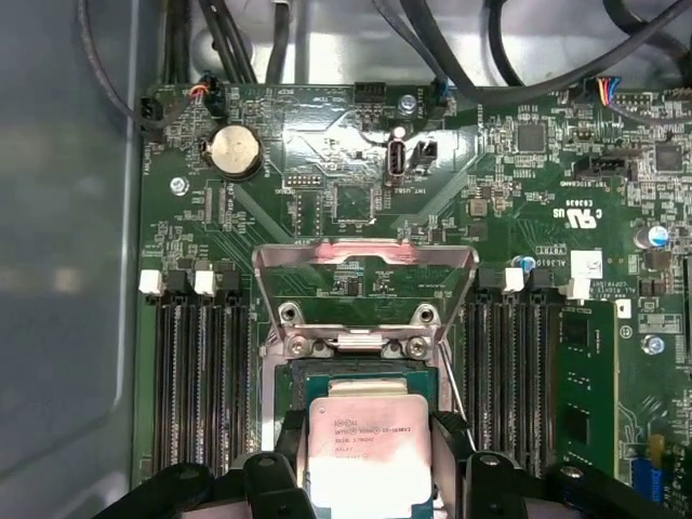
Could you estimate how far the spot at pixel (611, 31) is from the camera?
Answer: 0.195 meters
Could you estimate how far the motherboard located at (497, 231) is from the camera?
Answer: 0.176 meters
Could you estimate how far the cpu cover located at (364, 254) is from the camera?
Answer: 0.176 meters
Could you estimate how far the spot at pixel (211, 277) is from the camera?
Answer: 0.157 meters
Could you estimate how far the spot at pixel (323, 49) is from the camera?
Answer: 0.195 meters
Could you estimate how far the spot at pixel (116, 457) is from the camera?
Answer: 0.163 meters
